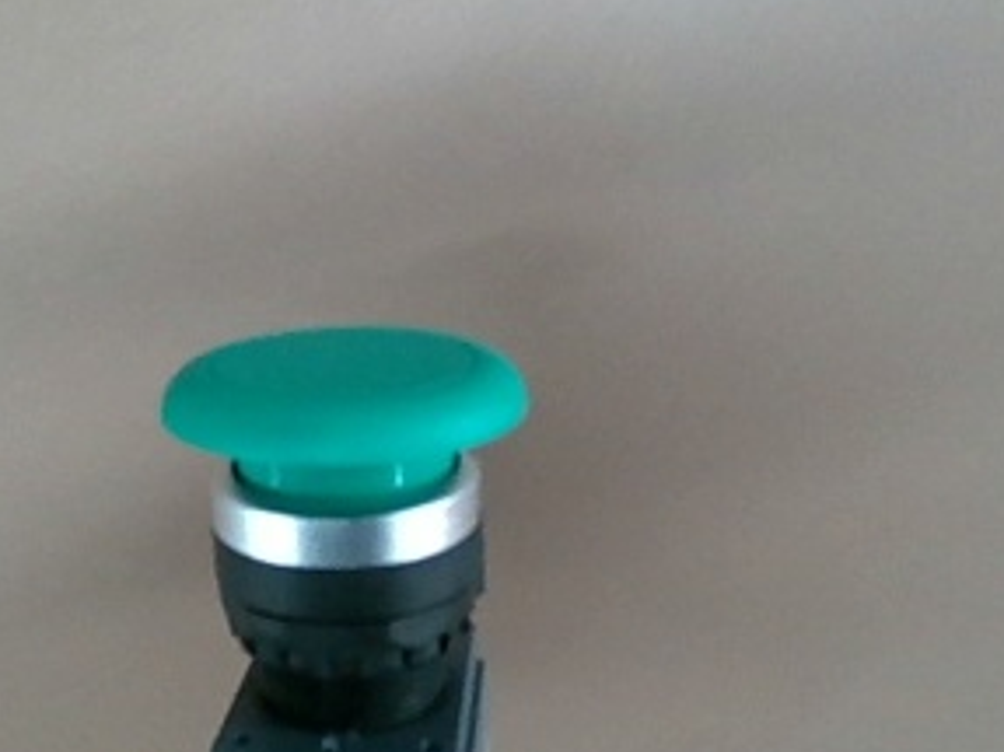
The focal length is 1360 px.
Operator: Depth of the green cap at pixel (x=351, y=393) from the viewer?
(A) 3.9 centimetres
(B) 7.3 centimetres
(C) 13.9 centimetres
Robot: (C) 13.9 centimetres
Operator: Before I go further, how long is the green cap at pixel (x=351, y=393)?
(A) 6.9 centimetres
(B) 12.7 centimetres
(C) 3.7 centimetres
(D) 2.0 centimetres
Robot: (C) 3.7 centimetres
